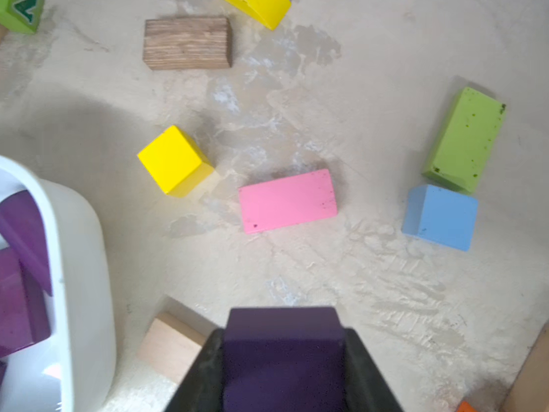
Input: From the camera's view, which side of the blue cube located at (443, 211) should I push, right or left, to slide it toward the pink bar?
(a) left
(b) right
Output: (b)
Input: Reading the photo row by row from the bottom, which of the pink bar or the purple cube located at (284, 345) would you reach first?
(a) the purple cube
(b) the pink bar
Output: (a)
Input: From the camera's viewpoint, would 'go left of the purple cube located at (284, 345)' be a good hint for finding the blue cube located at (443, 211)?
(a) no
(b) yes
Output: (a)
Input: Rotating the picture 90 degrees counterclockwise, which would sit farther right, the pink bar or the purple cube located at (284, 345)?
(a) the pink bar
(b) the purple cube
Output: (b)
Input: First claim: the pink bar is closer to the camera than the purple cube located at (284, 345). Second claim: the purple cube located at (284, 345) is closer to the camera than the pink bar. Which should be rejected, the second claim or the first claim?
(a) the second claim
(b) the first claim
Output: (b)
